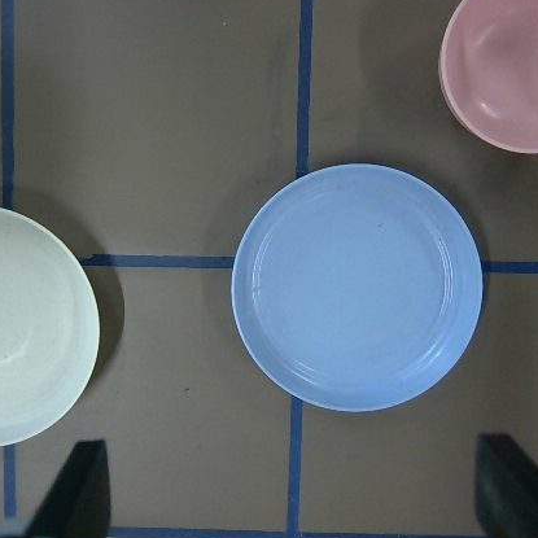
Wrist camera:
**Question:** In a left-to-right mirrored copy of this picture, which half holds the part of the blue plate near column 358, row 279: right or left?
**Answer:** left

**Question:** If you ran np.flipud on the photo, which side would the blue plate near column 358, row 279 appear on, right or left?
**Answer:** right

